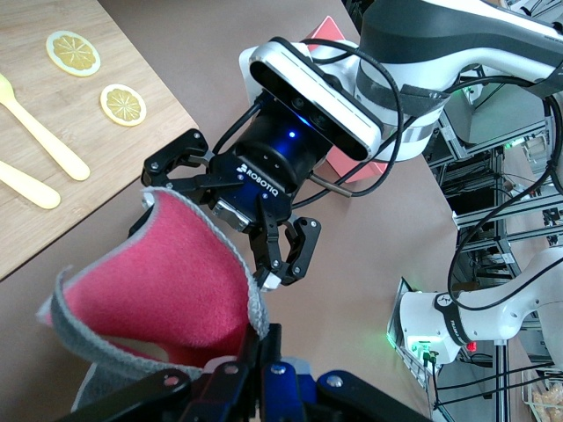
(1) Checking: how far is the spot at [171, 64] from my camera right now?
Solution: 55.6 centimetres
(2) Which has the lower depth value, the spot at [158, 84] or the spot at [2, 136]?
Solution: the spot at [2, 136]
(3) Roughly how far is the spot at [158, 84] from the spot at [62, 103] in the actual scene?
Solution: 14.6 centimetres
